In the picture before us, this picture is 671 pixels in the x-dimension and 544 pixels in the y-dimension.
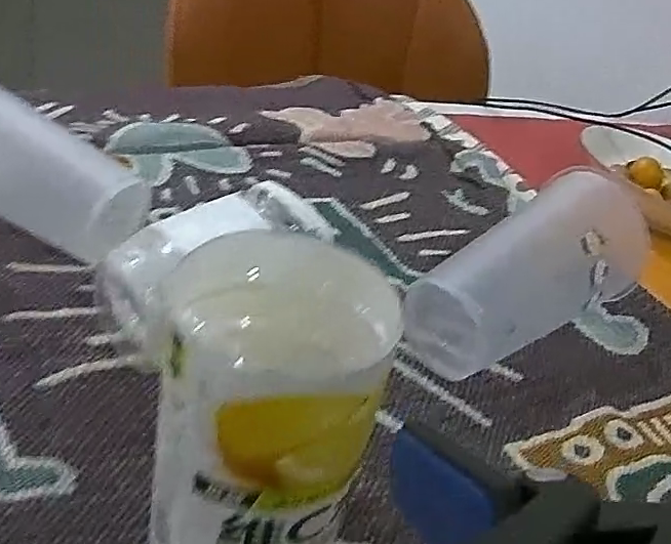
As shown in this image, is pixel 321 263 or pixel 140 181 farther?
pixel 140 181

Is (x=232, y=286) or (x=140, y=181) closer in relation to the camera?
(x=232, y=286)

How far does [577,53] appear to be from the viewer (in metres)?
1.165

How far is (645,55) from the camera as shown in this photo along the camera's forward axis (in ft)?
3.416

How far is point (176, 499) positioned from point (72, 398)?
13.5 centimetres

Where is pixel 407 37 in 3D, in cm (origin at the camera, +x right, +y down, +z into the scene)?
(10.6, -31.2, 99.4)

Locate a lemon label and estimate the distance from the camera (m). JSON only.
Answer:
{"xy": [275, 420], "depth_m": 0.174}

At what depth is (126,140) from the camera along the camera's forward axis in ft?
1.731

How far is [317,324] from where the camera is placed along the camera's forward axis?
0.183 m

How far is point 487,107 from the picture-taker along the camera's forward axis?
815 mm

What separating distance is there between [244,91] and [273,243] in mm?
500

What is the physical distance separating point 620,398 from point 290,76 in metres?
0.659

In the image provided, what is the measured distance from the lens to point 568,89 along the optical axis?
1.197 metres

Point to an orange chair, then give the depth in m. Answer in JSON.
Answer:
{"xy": [325, 4], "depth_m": 0.953}

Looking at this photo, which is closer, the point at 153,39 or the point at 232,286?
the point at 232,286

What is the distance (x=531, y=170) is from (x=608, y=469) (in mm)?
386

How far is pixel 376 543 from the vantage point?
0.283 metres

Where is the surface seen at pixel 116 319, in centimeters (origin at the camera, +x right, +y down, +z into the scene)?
(-10.1, 2.2, 34.3)

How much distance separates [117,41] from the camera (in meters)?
1.719
